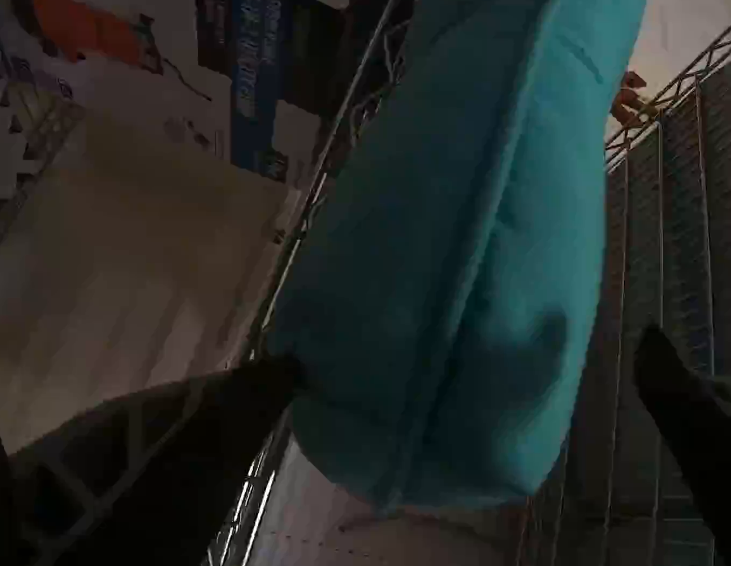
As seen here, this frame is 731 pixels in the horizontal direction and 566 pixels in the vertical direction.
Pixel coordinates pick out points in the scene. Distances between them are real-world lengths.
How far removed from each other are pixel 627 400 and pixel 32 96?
2.389 ft

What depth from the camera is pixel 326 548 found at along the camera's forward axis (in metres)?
0.719

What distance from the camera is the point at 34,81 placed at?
511 millimetres

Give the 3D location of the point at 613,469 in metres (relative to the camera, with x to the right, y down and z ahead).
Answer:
(0.262, 0.208, 0.537)

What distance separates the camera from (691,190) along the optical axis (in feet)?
1.756

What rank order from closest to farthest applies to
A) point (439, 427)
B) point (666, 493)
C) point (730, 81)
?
point (439, 427), point (666, 493), point (730, 81)

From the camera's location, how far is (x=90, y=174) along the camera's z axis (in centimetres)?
73.2

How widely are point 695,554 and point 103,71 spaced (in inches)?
26.16

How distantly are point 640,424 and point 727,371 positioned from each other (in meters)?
0.126

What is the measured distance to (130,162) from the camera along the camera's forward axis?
2.461ft

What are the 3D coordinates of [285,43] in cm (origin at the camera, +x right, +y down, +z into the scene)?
(-6.2, -17.3, 37.3)

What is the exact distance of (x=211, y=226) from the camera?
0.752 m

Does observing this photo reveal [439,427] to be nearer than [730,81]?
Yes

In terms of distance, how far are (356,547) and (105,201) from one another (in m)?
0.573

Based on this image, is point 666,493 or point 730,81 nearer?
point 666,493

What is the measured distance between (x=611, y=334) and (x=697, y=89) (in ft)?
1.099

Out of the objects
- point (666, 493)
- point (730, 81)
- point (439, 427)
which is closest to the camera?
point (439, 427)

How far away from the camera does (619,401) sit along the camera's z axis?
56.2 cm

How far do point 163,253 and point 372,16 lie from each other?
48.7 cm

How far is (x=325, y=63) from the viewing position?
378 mm

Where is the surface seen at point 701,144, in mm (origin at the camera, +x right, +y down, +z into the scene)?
(388, -159, 535)

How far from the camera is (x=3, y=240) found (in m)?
0.682
